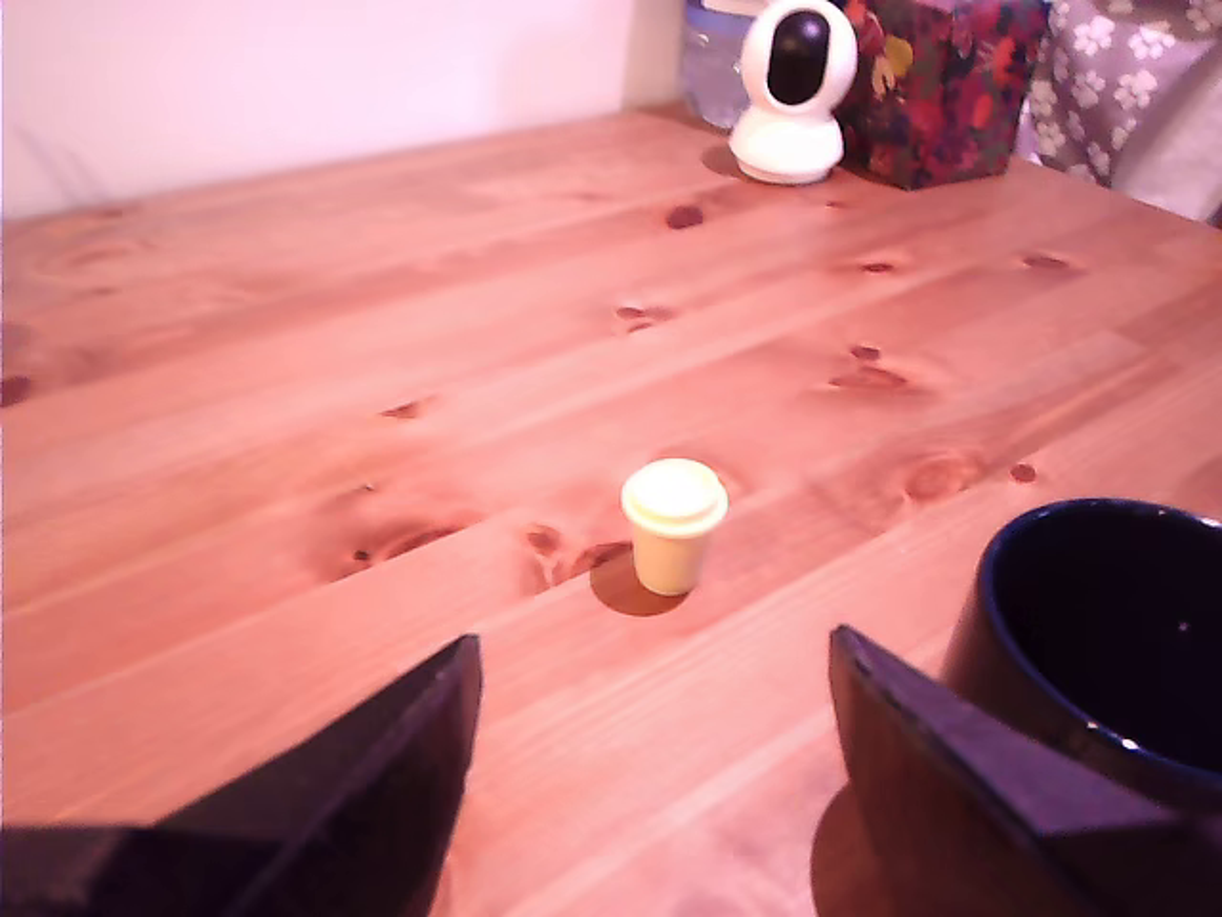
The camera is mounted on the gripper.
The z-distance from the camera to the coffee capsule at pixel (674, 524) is 292 mm.
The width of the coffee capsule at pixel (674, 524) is 28 mm.
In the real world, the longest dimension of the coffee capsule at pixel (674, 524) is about 51 mm.
